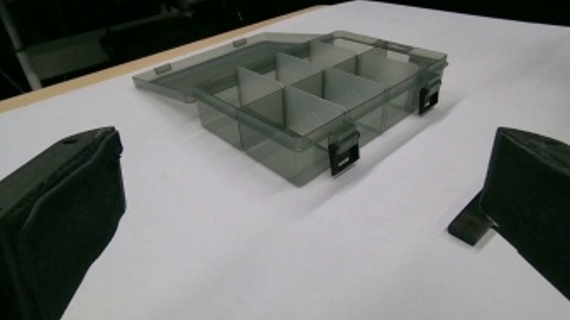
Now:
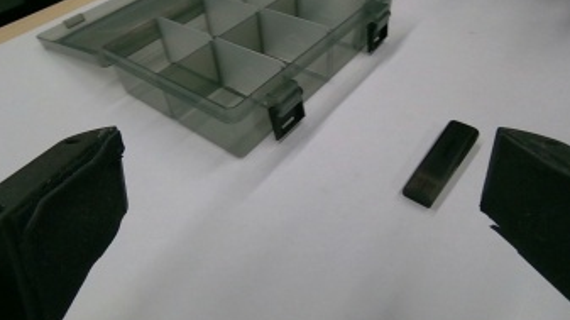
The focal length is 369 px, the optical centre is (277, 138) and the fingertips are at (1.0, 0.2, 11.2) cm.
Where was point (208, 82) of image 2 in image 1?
[275, 123]
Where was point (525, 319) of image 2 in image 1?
out of view
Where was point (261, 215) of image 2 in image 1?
[314, 235]
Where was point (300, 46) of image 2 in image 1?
[358, 101]
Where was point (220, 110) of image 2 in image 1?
[289, 139]
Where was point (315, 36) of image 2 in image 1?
[373, 92]
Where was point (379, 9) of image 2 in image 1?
[431, 77]
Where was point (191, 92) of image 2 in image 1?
[267, 124]
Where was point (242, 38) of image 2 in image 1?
[308, 90]
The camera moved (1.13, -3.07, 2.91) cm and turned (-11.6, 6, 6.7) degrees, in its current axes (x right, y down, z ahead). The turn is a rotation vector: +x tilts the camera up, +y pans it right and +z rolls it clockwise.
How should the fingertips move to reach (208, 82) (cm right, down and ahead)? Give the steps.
In image 1: (275, 123)
Lens distortion: small
Corrected for the turn = (275, 123) rotated by (11.6, -6, -6.7) degrees = (229, 49)
Disparity in y = 49 − 82 = -33 px
Pixels from centre = 49 − 138 = -89 px
Depth = (focal length × move down − pixels from centre × move ahead) / disparity = (369 × (-3.07) − (-89) × 2.91) / (-33) = (-1132.83 − (-258.99)) / (-33) = -873.84 / (-33) = 26.5 cm
Right of the camera = (x − centre x) × depth / focal length = (208 − 277) × 26.5 / 369 = -5.0 cm
Down from the camera = (y − centre y) × depth / focal length = (82 − 138) × 26.5 / 369 = -4.0 cm
Offset = (right, down, depth) − fingertips = (-5.0, -4.0, 26.5) − (1.0, 0.2, 11.2) = (-6.0, -4.2, 15.3) cm
Between the fingers? no
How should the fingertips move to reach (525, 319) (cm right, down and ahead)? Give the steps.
In image 1: out of view, so can't triangulate
Depth ≈ 14.9 cm
Right of the camera = (x − centre x) × depth / focal length = (525 − 277) × 14.9 / 369 = 10.0 cm
Down from the camera = (y − centre y) × depth / focal length = (319 − 138) × 14.9 / 369 = 7.3 cm
Offset = (right, down, depth) − fingertips = (10.0, 7.3, 14.9) − (1.0, 0.2, 11.2) = (9.0, 7.1, 3.7) cm
Between the fingers? no
